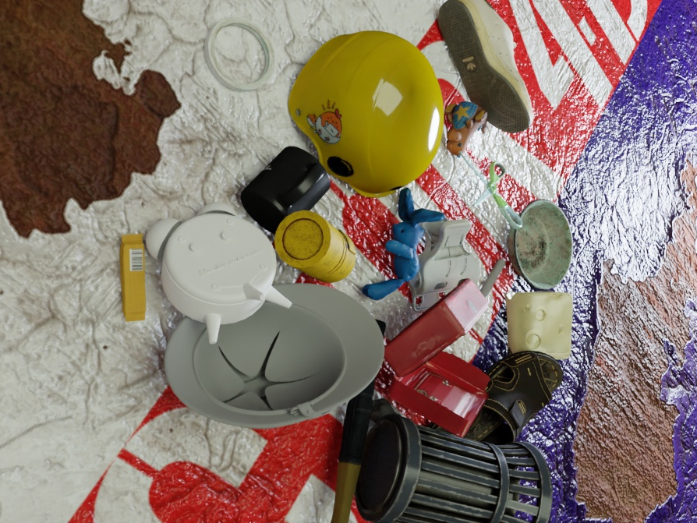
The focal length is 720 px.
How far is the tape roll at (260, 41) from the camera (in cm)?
91.3
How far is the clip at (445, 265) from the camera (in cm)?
110.2
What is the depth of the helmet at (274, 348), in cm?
87.1
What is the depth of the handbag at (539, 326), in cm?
121.3
